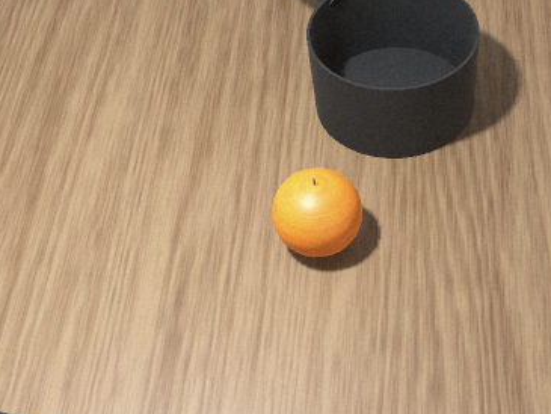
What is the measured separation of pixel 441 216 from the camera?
1093mm

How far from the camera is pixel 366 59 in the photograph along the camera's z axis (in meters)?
1.243

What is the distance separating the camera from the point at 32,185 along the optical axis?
117.2cm

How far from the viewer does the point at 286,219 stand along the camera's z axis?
103.4cm

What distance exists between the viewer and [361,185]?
1.130m
